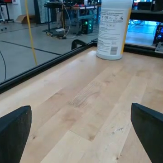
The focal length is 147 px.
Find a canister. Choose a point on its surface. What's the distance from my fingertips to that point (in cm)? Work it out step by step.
Where the fingertips would meet: pixel (80, 108), depth ≈ 11.0 cm
Canister: pixel (114, 27), depth ≈ 51.3 cm
Forward = object depth − fingertip depth = 51.3 − 11.0 = 40.3 cm
Right of the fingertips ≈ 15.8 cm
Down from the fingertips ≈ -21.3 cm
Total distance = √(forward² + right² + down²) = √(40.3² + 15.8² + (-21.3)²) = 48.2 cm
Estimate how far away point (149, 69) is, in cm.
50.1
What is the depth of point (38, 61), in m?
2.75
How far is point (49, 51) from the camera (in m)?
3.27
